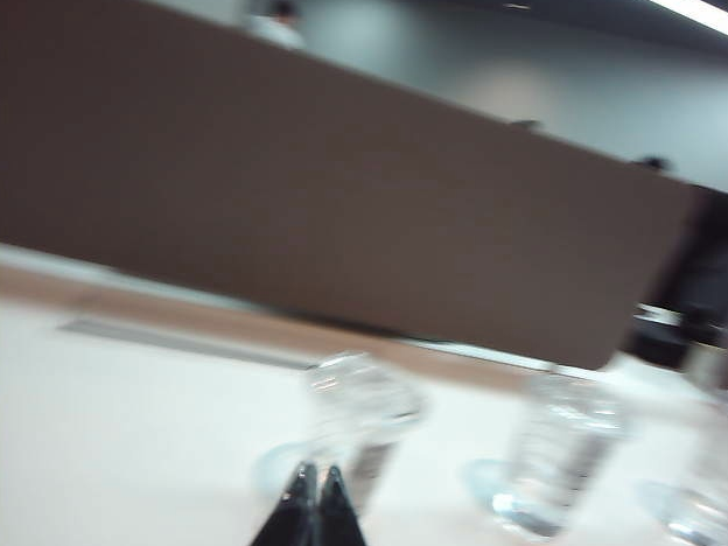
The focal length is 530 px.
In this photo, does the coffee cup near x=559, y=450 lie less than 77 cm from the point the shot was taken from?
Yep.

In this photo, does the short labelled cup near x=359, y=418 lie less than 20 cm from the point the shot was taken from?
Nope.

In this photo, does the point at x=152, y=12 lie less than 90 cm from the point the shot was taken from?
Yep.

